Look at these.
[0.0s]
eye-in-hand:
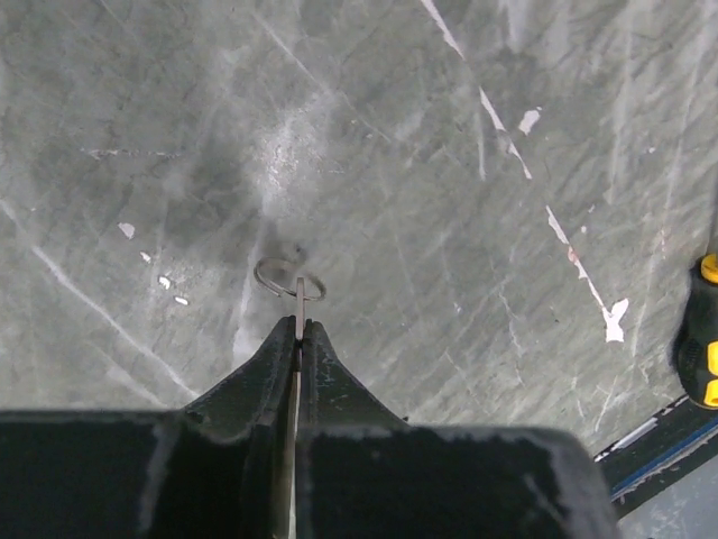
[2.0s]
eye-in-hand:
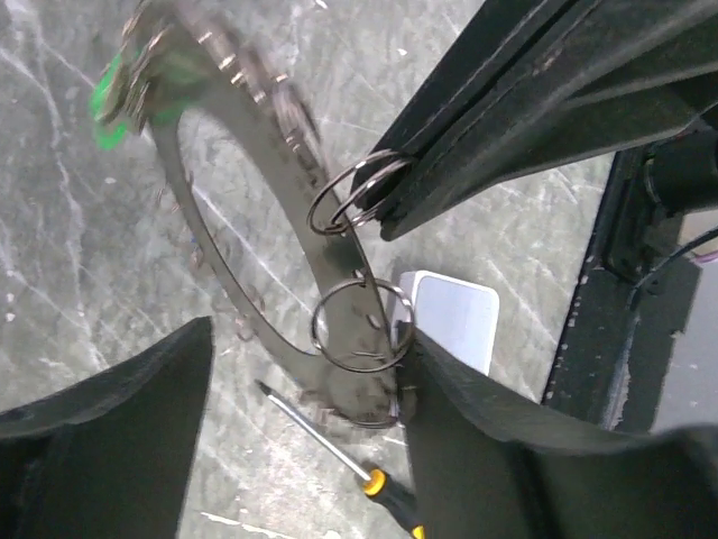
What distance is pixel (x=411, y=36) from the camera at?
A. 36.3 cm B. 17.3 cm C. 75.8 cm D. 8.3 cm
A.
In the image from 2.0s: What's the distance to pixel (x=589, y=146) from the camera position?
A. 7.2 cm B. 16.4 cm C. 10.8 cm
C.
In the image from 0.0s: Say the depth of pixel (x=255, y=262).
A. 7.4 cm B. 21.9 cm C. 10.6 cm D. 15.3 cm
D.
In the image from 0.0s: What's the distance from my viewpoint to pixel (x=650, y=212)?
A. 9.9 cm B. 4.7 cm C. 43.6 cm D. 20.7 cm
D.
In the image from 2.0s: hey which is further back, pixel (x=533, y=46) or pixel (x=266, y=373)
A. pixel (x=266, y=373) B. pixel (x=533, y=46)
A.
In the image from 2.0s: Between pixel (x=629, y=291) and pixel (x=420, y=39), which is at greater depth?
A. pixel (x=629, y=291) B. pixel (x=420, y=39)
A.
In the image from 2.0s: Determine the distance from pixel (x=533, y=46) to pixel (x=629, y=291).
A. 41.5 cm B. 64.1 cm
A.
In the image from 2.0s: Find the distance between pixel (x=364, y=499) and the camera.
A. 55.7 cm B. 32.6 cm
B.
